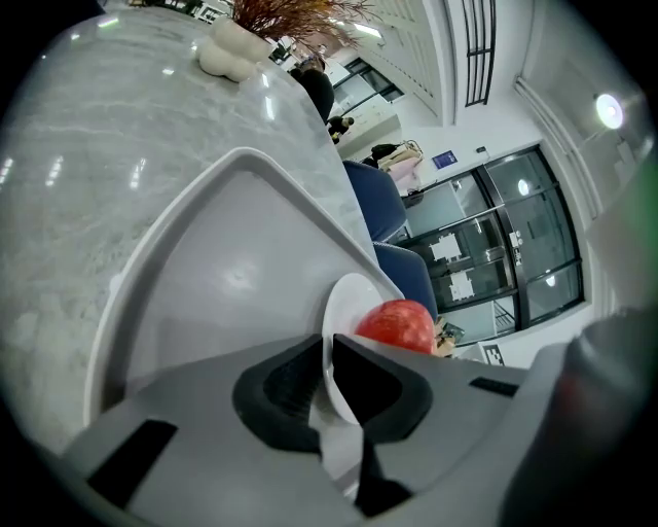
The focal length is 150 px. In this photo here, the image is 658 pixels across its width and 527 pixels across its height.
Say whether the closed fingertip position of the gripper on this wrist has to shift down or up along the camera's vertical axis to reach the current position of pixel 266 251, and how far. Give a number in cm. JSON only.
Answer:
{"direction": "up", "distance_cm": 6.1}

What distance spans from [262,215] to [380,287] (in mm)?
243

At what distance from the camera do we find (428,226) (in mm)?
2954

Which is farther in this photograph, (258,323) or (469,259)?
(469,259)

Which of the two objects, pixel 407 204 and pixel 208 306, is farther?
pixel 407 204

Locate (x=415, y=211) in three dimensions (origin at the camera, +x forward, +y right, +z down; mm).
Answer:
(3077, 1920, -1100)

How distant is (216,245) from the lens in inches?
3.49

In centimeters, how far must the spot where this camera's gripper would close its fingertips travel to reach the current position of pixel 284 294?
5.2

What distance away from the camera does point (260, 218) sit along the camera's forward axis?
12.0 centimetres

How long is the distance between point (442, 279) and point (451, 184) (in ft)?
6.631

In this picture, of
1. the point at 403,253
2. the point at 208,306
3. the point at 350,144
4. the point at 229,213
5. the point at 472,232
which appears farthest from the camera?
the point at 350,144

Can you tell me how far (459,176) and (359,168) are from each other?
11.232 feet

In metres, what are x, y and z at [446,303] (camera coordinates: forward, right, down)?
(2.806, 2.526, 0.891)

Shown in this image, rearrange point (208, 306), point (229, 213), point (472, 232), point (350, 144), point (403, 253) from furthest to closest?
1. point (350, 144)
2. point (472, 232)
3. point (403, 253)
4. point (229, 213)
5. point (208, 306)

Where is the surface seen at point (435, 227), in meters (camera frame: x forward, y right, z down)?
(2.871, 2.251, -0.707)

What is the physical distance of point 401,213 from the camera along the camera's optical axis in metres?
0.622

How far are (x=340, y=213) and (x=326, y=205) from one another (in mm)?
45

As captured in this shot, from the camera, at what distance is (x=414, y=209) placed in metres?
3.088

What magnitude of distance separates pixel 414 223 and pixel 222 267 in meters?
3.705

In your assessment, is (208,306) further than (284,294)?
No

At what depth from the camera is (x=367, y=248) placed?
333mm

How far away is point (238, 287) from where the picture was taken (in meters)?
0.092

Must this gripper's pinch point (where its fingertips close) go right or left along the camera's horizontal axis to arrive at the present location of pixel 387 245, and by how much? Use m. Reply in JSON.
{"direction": "right", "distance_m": 0.205}

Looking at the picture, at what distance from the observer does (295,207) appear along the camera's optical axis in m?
0.158

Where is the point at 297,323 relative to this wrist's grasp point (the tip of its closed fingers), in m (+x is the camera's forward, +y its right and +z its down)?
(0.012, -0.033, -0.002)

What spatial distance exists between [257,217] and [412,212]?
3.714m

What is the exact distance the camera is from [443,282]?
2.837 meters
